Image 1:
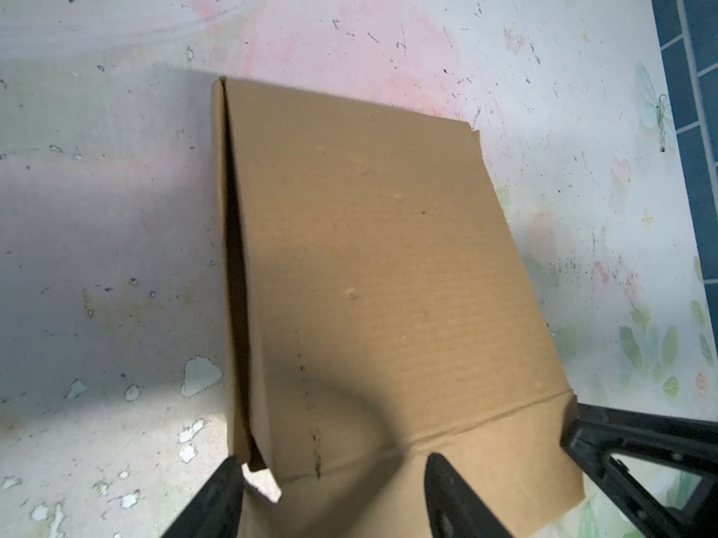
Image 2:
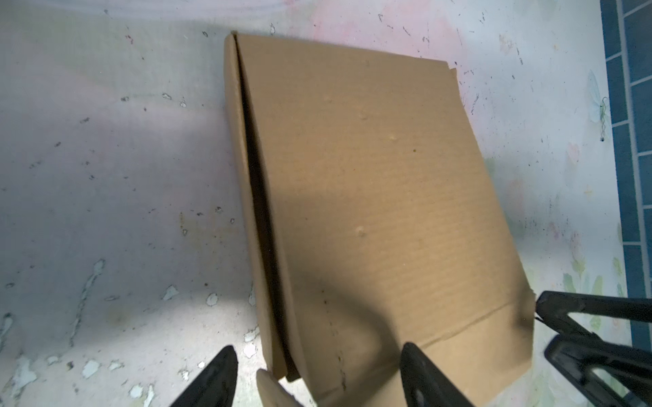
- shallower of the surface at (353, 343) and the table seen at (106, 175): surface at (353, 343)
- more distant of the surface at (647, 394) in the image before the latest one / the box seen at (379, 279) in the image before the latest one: surface at (647, 394) in the image before the latest one
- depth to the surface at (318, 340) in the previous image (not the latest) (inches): 4.3
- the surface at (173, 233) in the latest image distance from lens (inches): 5.5
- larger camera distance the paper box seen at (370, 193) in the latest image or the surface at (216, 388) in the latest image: paper box seen at (370, 193) in the latest image
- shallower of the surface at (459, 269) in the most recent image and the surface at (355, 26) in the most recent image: surface at (459, 269) in the most recent image
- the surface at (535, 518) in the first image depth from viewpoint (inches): 5.1
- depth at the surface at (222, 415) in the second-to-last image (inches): 6.2
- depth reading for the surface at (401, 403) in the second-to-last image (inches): 4.5
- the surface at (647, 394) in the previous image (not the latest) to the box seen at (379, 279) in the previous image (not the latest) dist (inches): 15.9
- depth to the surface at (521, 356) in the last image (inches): 5.3
